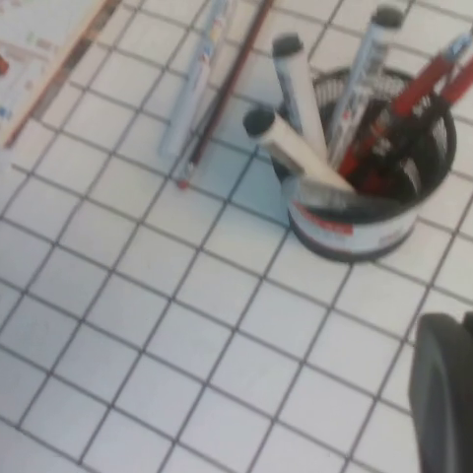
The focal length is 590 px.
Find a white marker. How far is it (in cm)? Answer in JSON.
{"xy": [291, 66], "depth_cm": 27.5}
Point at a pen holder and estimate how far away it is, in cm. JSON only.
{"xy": [341, 236], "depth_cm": 32.5}
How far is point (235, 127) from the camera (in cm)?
42.4
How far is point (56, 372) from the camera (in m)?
0.390
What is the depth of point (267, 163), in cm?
41.1
